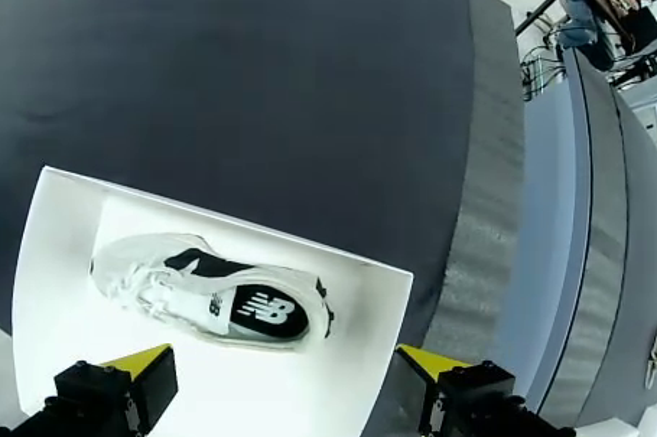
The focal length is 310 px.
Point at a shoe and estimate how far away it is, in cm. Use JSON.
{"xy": [165, 274], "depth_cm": 29.2}
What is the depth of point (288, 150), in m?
0.38
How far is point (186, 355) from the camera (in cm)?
36.8
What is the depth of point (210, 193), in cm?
38.1
